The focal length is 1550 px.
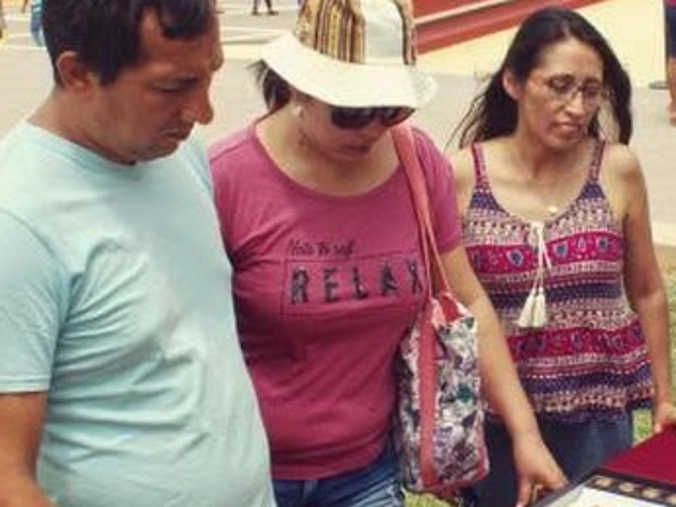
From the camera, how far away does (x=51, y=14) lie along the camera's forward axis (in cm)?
212

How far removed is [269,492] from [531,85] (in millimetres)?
1354

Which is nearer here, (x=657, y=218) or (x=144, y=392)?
(x=144, y=392)

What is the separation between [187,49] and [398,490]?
1.31 m

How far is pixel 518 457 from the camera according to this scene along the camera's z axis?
126 inches

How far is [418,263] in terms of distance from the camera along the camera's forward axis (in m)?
2.99

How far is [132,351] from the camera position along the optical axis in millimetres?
2181

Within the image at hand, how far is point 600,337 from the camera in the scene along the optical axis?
11.6 feet

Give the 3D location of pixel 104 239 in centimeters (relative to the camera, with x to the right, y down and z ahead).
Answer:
(-32, -2, 216)

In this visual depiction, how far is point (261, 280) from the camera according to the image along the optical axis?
286 centimetres

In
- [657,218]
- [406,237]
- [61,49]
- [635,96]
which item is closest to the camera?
[61,49]

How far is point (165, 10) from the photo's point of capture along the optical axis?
208cm

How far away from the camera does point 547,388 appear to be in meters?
3.53

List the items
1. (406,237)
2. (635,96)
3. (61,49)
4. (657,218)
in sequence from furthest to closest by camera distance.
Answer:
(635,96) → (657,218) → (406,237) → (61,49)

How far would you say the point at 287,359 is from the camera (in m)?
2.96

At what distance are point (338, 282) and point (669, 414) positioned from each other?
0.90 meters

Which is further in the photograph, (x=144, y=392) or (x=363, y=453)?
(x=363, y=453)

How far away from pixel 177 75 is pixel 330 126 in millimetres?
711

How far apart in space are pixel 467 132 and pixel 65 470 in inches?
74.0

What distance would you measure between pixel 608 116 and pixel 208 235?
160 cm

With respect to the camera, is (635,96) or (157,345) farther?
(635,96)

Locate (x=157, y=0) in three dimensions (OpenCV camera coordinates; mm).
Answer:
(-242, -340, 2080)

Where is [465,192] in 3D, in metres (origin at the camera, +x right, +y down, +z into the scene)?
(0.29, -0.14, 3.55)
